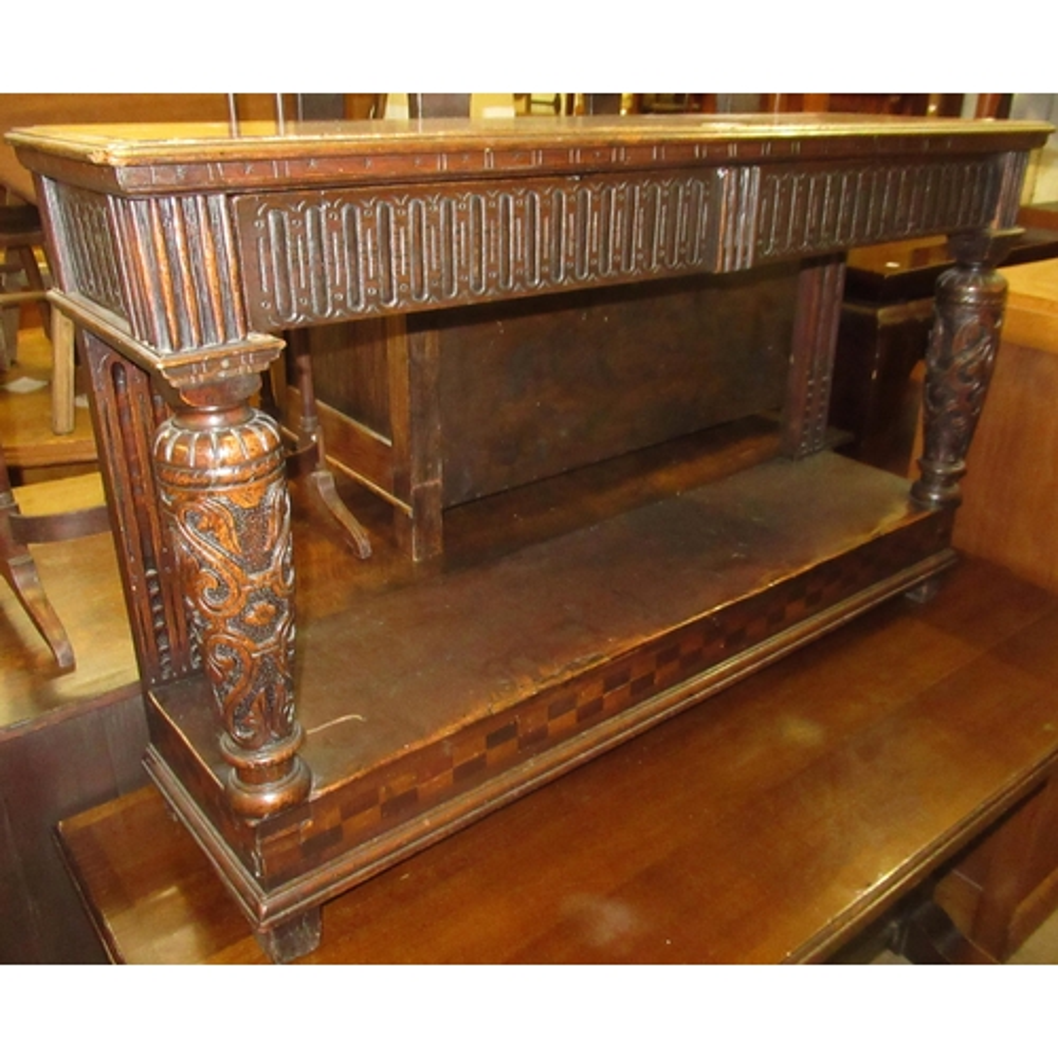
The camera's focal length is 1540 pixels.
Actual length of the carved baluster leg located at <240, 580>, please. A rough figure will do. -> 0.4 m.
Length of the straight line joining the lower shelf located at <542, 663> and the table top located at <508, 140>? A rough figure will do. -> 0.7 m.
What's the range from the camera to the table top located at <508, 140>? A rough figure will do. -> 1.6 m.
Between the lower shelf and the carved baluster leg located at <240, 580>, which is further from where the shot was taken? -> The lower shelf.
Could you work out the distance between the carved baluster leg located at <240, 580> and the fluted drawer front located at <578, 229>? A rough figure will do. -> 0.6 m.
